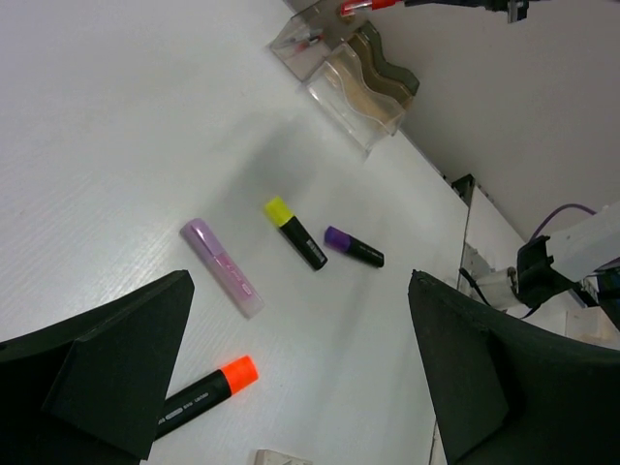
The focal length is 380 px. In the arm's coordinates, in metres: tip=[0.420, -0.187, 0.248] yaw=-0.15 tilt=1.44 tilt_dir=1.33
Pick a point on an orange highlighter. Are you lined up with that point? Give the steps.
Orange highlighter: pixel (209, 391)
Where the gripper would land if lowered straight down: (149, 376)
Error right in the picture ≈ 0.050 m
Error up in the picture ≈ -0.009 m
Picture right, in the arm's axes = (cos(yaw), sin(yaw)) = (cos(-0.15), sin(-0.15)) = (0.989, -0.149)
Picture up, in the arm's axes = (-sin(yaw), cos(yaw)) = (0.149, 0.989)
Move = error right · picture right + error up · picture up = 0.050 · (0.989, -0.149) + (-0.009) · (0.149, 0.989) = (0.048, -0.016) m
New position = tip + move = (0.420, -0.187) + (0.048, -0.016) = (0.468, -0.203) m
Distance to move = √(0.048² + (-0.016)²) = 0.051 m
Lined up (within 0.02 m)? 0.051 ≥ 0.02, so no
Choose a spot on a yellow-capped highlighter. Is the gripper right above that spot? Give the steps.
Yellow-capped highlighter: pixel (281, 215)
Where the gripper would land if lowered straight down: (149, 376)
Error right in the picture ≈ 0.112 m
Error up in the picture ≈ 0.197 m
Picture right, in the arm's axes = (cos(yaw), sin(yaw)) = (cos(-0.15), sin(-0.15)) = (0.989, -0.149)
Picture up, in the arm's axes = (-sin(yaw), cos(yaw)) = (0.149, 0.989)
Move = error right · picture right + error up · picture up = 0.112 · (0.989, -0.149) + 0.197 · (0.149, 0.989) = (0.140, 0.178) m
New position = tip + move = (0.420, -0.187) + (0.140, 0.178) = (0.560, -0.009) m
Distance to move = √(0.140² + 0.178²) = 0.226 m
Lined up (within 0.02 m)? 0.226 ≥ 0.02, so no
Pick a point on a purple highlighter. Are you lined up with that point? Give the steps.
Purple highlighter: pixel (197, 232)
Where the gripper would land if lowered straight down: (149, 376)
Error right in the picture ≈ 0.015 m
Error up in the picture ≈ 0.139 m
Picture right, in the arm's axes = (cos(yaw), sin(yaw)) = (cos(-0.15), sin(-0.15)) = (0.989, -0.149)
Picture up, in the arm's axes = (-sin(yaw), cos(yaw)) = (0.149, 0.989)
Move = error right · picture right + error up · picture up = 0.015 · (0.989, -0.149) + 0.139 · (0.149, 0.989) = (0.036, 0.135) m
New position = tip + move = (0.420, -0.187) + (0.036, 0.135) = (0.456, -0.052) m
Distance to move = √(0.036² + 0.135²) = 0.140 m
Lined up (within 0.02 m)? 0.140 ≥ 0.02, so no
